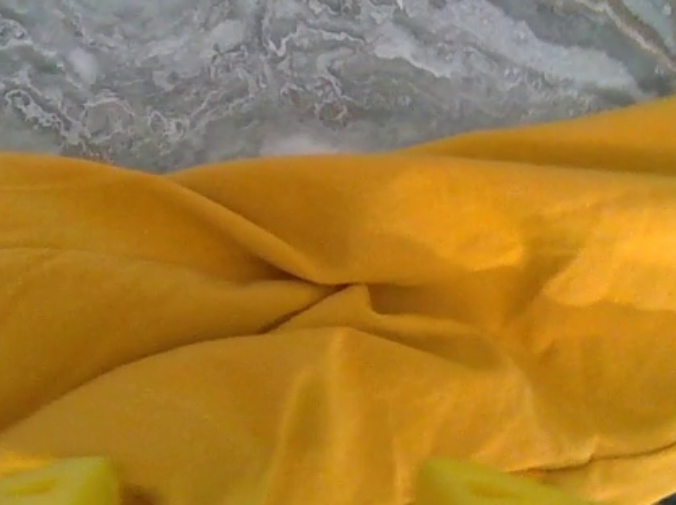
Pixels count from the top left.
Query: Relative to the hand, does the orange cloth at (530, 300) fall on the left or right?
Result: right
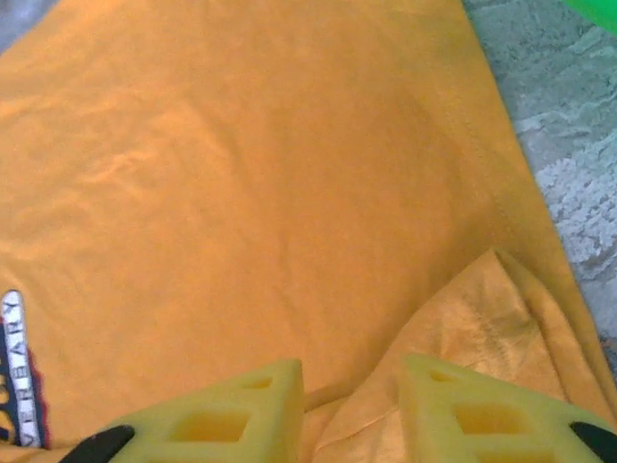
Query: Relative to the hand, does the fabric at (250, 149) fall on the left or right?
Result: left
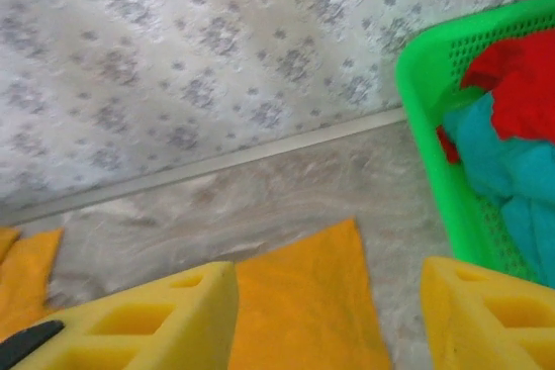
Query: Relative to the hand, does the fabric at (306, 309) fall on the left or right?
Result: left
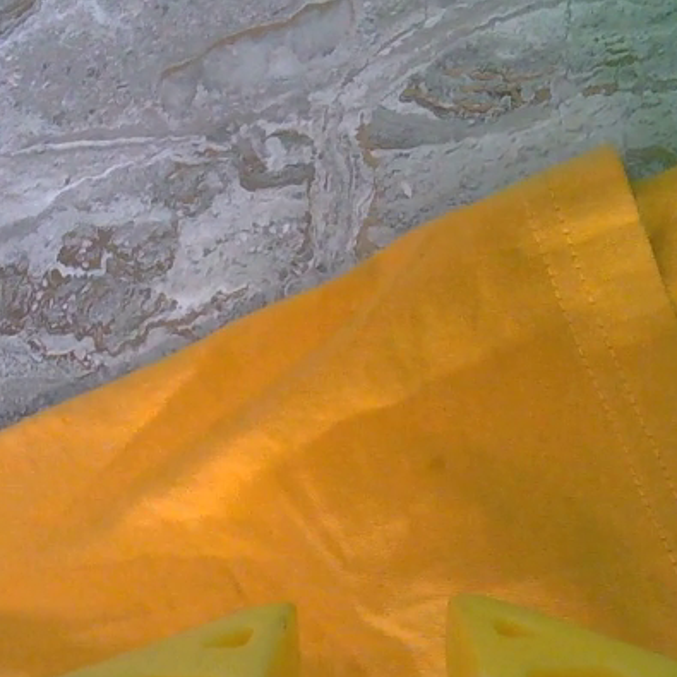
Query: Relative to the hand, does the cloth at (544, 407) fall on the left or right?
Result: right
